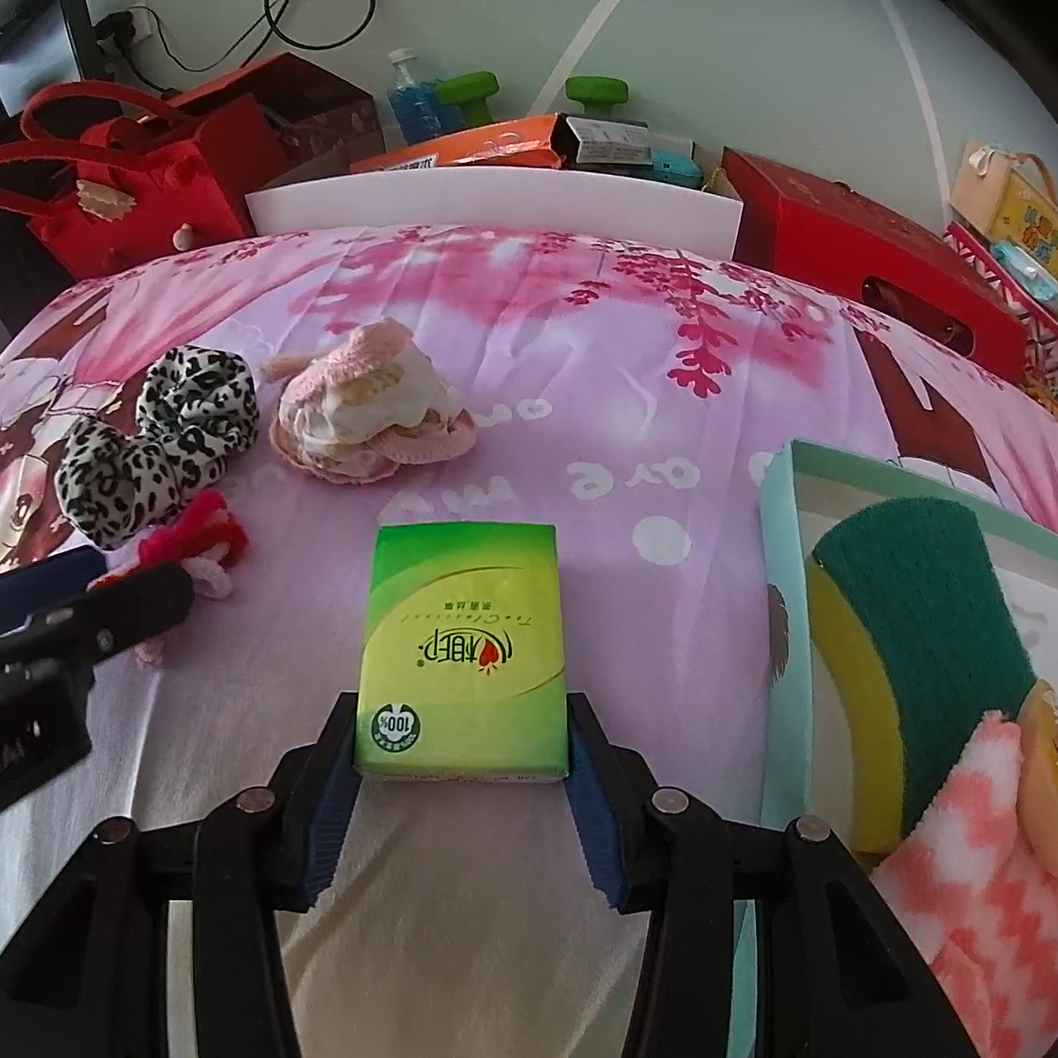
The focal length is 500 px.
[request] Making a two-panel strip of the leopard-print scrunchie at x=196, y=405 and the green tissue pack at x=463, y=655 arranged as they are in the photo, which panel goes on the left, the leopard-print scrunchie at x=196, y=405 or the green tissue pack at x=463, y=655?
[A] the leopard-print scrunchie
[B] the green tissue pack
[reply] A
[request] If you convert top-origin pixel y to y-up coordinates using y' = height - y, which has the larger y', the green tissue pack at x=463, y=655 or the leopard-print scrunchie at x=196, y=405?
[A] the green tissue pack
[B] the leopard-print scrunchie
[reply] B
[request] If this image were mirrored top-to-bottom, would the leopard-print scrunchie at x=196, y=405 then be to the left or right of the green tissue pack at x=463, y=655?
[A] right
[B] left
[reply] B
